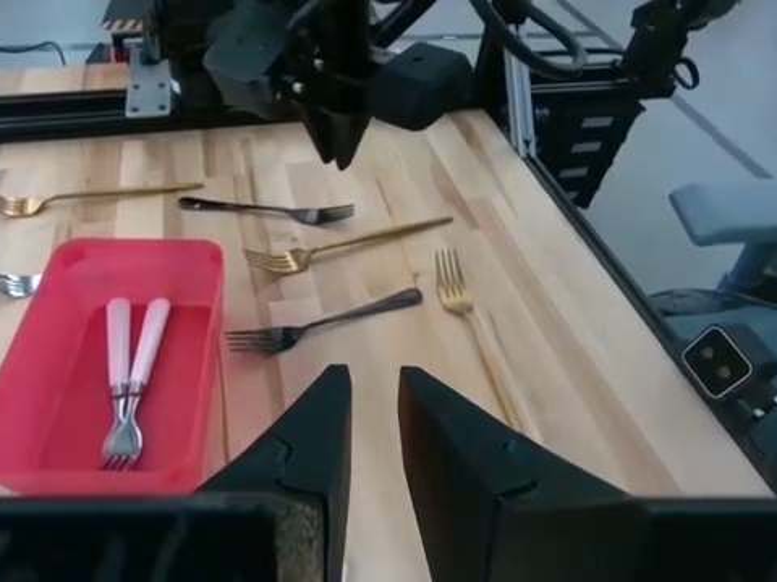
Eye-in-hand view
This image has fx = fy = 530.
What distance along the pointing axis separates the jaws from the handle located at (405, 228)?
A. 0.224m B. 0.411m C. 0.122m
B
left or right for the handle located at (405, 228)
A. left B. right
B
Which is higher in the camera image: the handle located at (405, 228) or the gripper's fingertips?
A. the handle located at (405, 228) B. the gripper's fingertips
A
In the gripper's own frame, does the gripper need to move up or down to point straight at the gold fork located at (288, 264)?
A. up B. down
B
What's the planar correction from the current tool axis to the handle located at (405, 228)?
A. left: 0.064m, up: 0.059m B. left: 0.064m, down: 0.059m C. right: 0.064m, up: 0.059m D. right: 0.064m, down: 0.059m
D
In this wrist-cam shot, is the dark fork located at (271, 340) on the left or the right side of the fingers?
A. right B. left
B
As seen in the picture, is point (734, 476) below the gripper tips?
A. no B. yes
B
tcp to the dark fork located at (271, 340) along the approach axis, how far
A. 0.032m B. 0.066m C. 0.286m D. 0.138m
C
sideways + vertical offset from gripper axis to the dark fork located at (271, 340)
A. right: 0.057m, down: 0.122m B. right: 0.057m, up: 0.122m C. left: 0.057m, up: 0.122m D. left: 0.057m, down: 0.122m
D
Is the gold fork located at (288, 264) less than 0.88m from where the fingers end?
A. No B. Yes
B
